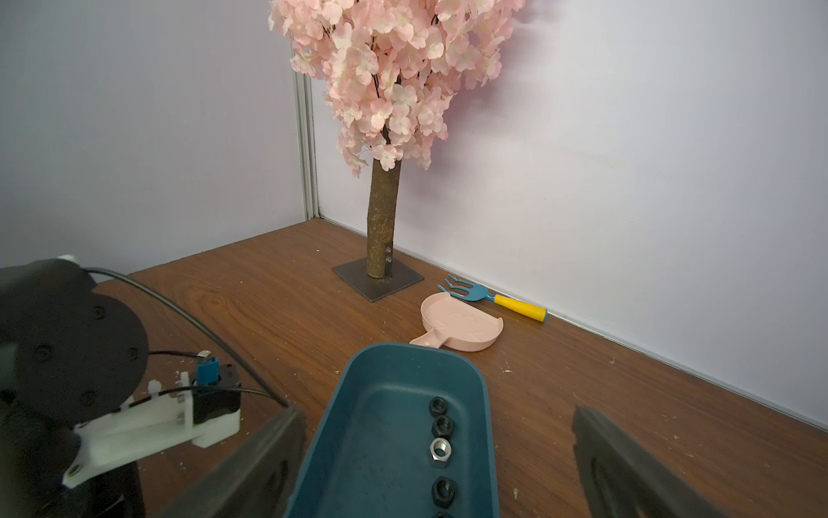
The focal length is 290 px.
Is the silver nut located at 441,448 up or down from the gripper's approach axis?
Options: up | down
down
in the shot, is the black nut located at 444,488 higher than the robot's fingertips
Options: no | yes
no
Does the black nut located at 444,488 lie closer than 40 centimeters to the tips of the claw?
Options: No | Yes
Yes
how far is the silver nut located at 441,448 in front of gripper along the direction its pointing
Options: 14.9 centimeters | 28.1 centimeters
14.9 centimeters
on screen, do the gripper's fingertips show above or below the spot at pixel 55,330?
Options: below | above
below
